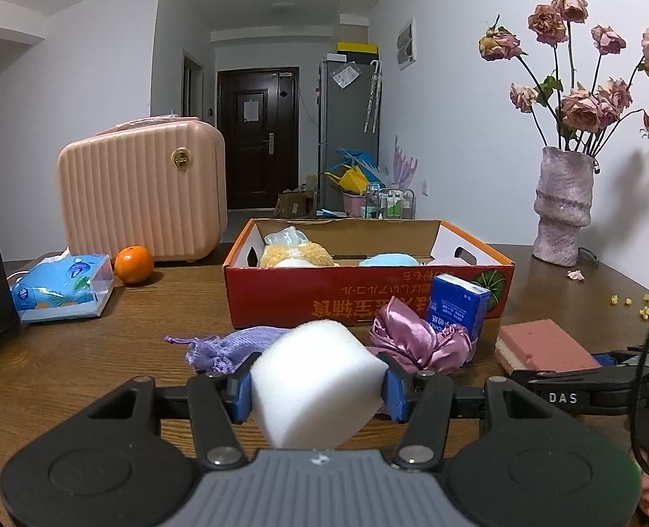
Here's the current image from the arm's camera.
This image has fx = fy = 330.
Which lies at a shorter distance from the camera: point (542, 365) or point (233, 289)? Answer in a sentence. It's point (542, 365).
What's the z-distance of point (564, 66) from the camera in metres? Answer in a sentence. I'd say 0.643 m.
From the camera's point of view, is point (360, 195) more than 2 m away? Yep.
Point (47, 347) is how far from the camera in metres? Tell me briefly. About 0.272 m from the camera.
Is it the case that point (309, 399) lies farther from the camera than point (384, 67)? Nope.
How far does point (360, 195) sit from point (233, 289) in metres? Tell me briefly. About 2.309 m apart.
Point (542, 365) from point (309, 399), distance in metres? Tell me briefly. roughly 0.211 m
